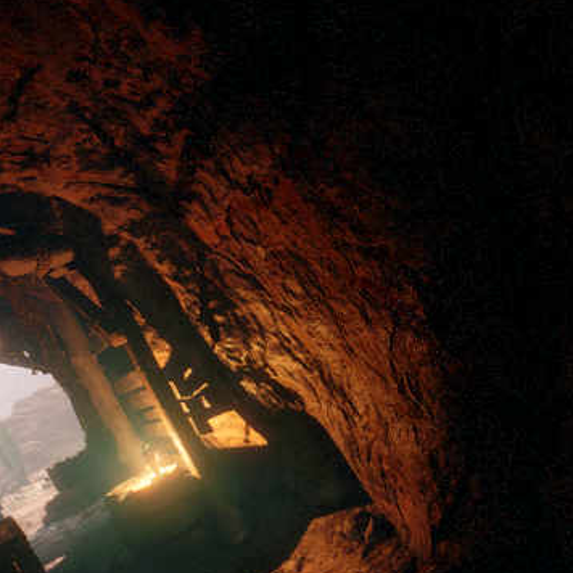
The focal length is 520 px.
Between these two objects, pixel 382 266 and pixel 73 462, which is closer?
pixel 382 266

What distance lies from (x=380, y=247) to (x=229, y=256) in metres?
2.03

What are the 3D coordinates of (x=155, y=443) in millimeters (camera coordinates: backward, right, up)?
(-9437, -2327, -2873)

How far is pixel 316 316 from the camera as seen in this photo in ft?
13.1

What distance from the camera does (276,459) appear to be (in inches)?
257

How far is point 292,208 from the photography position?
3.57 meters

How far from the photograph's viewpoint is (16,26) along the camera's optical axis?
368 cm

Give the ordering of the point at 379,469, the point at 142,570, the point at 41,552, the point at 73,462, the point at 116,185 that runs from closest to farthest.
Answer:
the point at 379,469 → the point at 116,185 → the point at 142,570 → the point at 41,552 → the point at 73,462

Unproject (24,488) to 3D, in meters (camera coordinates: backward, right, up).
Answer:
(-24.93, -12.02, -9.54)

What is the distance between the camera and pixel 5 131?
443 cm

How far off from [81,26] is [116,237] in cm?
224

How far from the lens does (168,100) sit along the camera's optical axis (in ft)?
13.9

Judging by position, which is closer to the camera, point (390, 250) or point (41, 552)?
point (390, 250)

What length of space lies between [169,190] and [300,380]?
2.05 meters

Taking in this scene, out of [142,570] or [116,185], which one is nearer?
[116,185]

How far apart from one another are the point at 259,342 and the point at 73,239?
2.30m

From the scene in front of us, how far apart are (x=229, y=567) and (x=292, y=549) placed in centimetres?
74

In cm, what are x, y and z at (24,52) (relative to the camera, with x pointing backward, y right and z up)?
(-387, -167, 149)

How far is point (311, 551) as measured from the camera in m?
4.79

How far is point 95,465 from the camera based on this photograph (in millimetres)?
11887

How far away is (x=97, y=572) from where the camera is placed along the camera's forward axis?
6792 mm

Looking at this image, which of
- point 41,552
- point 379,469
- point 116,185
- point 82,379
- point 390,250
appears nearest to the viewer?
point 390,250

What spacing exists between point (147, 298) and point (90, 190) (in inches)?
54.5
